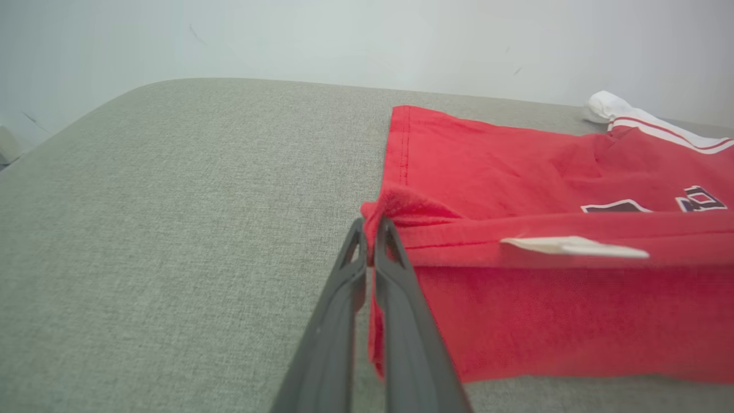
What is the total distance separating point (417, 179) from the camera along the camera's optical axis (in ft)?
0.671

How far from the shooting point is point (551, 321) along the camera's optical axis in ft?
0.432

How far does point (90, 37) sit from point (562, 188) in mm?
774

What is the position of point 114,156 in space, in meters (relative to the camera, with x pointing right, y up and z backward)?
(-0.205, 0.050, -0.216)

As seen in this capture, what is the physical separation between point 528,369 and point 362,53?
538 mm

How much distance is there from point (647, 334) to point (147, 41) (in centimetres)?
75.1

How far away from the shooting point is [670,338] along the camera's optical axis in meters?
0.127

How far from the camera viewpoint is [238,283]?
14.3 centimetres

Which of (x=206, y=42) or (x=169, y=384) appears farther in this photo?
(x=206, y=42)

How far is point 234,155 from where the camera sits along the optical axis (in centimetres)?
21.6

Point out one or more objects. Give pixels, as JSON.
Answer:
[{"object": "white tag", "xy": [574, 246]}]

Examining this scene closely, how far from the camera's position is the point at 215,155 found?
21.5 cm

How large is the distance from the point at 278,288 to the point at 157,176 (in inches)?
5.40

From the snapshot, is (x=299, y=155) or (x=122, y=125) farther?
(x=122, y=125)

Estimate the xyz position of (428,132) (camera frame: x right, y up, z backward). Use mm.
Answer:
(55, 80, -256)

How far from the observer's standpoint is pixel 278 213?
17.5cm

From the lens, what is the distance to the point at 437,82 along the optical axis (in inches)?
20.92

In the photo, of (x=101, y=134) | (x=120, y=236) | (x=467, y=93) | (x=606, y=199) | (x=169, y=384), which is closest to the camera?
(x=169, y=384)
